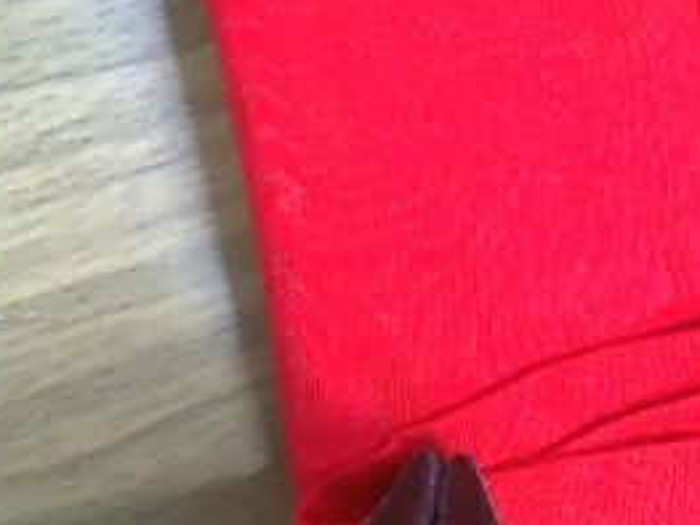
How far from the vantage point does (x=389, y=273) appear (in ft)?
0.45

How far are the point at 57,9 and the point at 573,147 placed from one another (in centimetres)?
6.9

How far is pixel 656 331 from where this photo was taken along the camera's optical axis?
0.15 meters

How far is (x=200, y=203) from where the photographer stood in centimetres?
13.6

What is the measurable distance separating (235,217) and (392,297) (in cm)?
2.3

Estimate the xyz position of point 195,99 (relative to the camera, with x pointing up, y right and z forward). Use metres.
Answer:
(0.020, -0.019, 0.134)

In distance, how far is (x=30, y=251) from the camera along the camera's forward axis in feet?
0.43

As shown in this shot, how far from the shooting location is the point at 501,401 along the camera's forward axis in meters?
0.14

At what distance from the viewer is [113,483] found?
0.452 ft

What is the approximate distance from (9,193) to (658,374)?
9.0cm

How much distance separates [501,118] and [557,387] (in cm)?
3.8

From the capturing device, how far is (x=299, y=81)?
133mm

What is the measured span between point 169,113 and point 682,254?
76mm

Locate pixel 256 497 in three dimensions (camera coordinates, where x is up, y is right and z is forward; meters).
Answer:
(-0.032, -0.013, 0.145)

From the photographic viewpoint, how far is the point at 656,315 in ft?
0.49

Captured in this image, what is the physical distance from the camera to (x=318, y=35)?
5.25 inches

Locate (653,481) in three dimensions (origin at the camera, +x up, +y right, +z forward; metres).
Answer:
(-0.032, 0.044, 0.147)

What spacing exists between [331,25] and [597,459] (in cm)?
7.0
